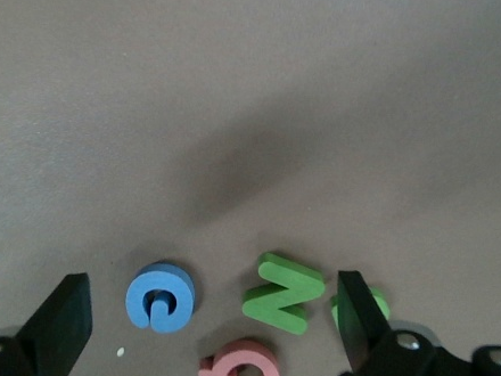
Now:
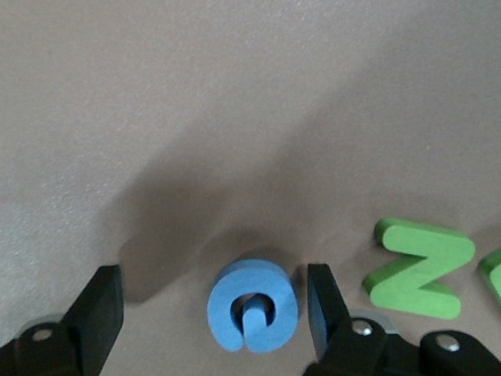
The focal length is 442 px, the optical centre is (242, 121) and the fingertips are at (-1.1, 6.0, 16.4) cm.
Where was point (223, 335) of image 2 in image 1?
[135, 315]
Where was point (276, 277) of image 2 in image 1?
[180, 281]
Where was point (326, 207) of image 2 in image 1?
[224, 237]
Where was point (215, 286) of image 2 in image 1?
[135, 279]
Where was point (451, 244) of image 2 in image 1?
[308, 282]
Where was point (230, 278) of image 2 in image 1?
[147, 276]
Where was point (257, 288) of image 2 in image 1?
[165, 287]
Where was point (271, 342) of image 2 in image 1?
[169, 326]
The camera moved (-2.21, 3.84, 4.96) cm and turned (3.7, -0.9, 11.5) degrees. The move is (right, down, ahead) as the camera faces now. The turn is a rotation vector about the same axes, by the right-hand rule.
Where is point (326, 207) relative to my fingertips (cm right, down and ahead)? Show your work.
Same point in image 1: (224, 237)
Lens distortion: small
Corrected for the turn = (224, 237) rotated by (-3.7, 0.9, -11.5) degrees = (257, 268)
Parallax in x = 257 − 326 = -69 px
Pixels from centre = 257 − 242 = 15 px
Depth = (focal length × move right − pixels from centre × move ahead) / parallax = (442 × (-2.21) − 15 × 4.96) / (-69) = (-976.82 − 74.4) / (-69) = -1051.22 / (-69) = 15.2 cm
Right of the camera = (x − centre x) × depth / focal length = (326 − 242) × 15.2 / 442 = 2.9 cm
Down from the camera = (y − centre y) × depth / focal length = (207 − 121) × 15.2 / 442 = 3.0 cm
Offset = (right, down, depth) − fingertips = (2.9, 3.0, 15.2) − (-1.1, 6.0, 16.4) = (4.0, -3.0, -1.2) cm
Would the fingertips close on that exact spot? no
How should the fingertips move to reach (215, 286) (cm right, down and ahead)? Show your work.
Same point in image 1: (135, 279)
Lens distortion: small
Corrected for the turn = (135, 279) rotated by (-3.7, 0.9, -11.5) degrees = (177, 329)
Parallax in y = 329 − 286 = 43 px
Pixels from centre = 329 − 121 = 208 px
Depth = (focal length × move down − pixels from centre × move ahead) / parallax = (442 × 3.84 − 208 × 4.96) / 43 = (1697.28 − 1031.68) / 43 = 665.6 / 43 = 15.5 cm
Right of the camera = (x − centre x) × depth / focal length = (215 − 242) × 15.5 / 442 = -0.9 cm
Down from the camera = (y − centre y) × depth / focal length = (286 − 121) × 15.5 / 442 = 5.8 cm
Offset = (right, down, depth) − fingertips = (-0.9, 5.8, 15.5) − (-1.1, 6.0, 16.4) = (0.2, -0.2, -0.9) cm
Would the fingertips close on that exact spot? yes
